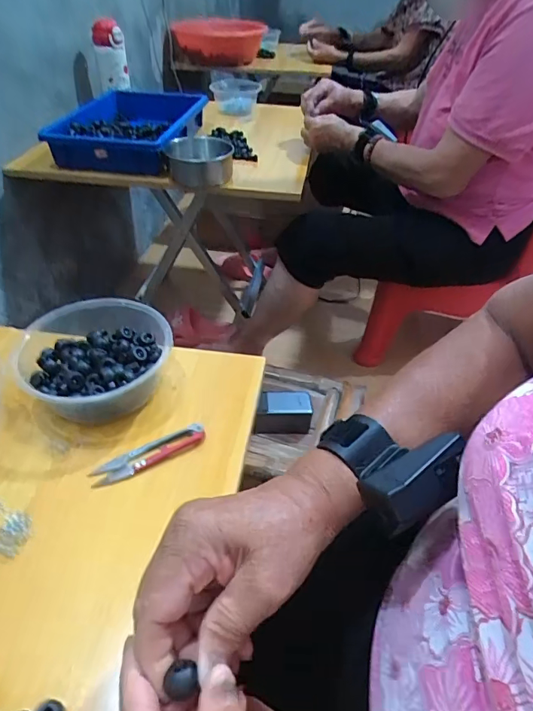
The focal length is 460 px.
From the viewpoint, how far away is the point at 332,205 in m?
1.27

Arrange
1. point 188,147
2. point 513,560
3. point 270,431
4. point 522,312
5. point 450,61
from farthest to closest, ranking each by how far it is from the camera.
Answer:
point 450,61 > point 188,147 > point 270,431 > point 522,312 > point 513,560

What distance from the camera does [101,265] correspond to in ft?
4.80

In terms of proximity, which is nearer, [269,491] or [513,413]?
[513,413]

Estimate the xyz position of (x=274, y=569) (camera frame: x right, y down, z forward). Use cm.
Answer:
(0.4, 10.8, 23.4)

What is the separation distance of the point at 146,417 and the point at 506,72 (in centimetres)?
77.8

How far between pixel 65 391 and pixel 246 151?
73.7 centimetres

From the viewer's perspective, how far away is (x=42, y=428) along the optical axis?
0.43m

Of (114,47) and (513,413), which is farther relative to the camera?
(114,47)

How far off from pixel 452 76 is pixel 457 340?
773 mm

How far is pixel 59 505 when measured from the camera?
37.2cm

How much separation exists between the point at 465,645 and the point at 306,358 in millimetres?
1043

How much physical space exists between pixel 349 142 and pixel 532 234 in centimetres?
41.8

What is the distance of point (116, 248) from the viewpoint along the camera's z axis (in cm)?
147.4

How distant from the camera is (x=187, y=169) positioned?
81.8 centimetres

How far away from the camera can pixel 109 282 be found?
1.50 meters

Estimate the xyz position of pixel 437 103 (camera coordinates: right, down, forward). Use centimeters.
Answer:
(32.5, -47.8, 87.5)

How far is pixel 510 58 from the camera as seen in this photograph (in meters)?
0.73

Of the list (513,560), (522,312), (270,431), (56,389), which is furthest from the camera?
(270,431)

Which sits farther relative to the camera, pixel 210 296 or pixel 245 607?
pixel 210 296

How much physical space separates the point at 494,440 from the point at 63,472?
0.34m

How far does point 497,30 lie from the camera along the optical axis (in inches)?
29.23

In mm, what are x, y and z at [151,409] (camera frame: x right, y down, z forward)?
(-113, 53, 453)
